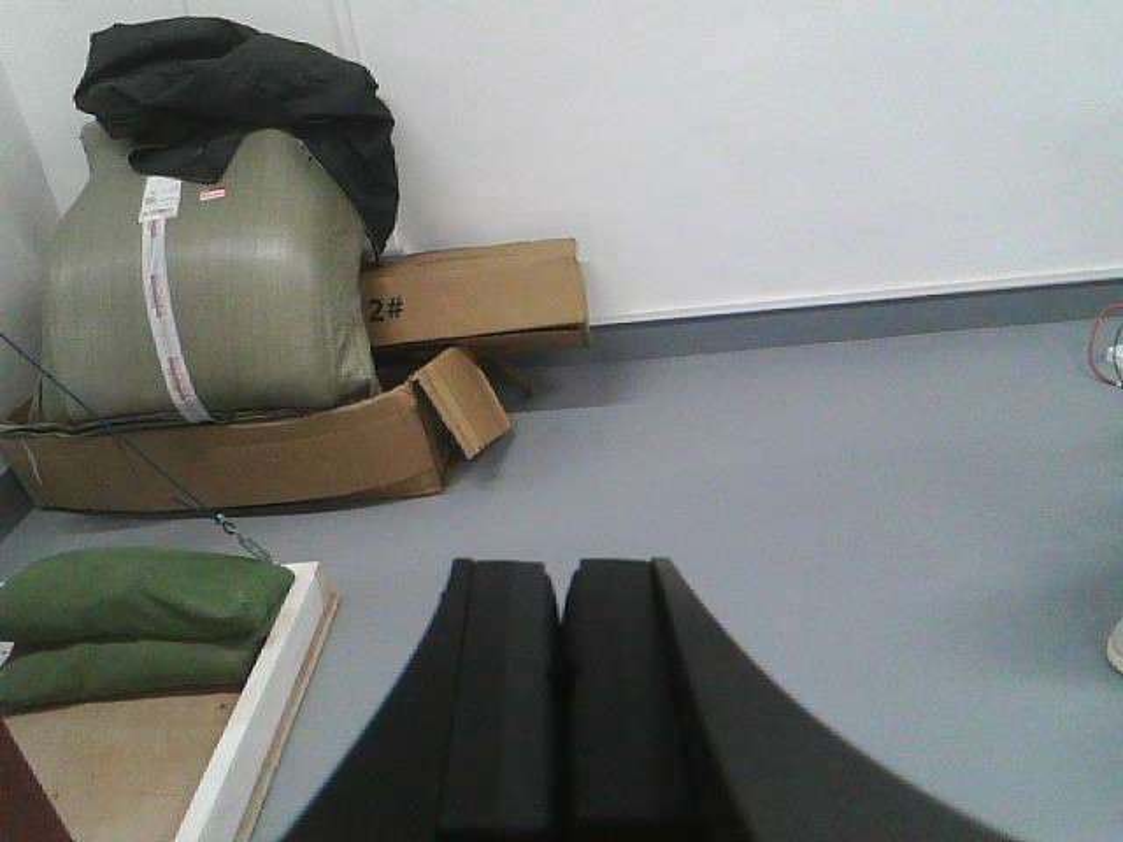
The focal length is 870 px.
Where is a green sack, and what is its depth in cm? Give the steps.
Location: (107, 592)
Endpoints: (144, 548), (147, 637)
Apparent size = √((147 - 144)² + (637 - 548)²) = 89 px
Real size ≈ 14.2 cm
Depth = focal length × real size / apparent size = 870 × 14.2 / 89 = 138.8 cm
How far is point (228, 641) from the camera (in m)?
1.324
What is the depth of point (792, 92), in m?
1.918
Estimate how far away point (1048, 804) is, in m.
1.057
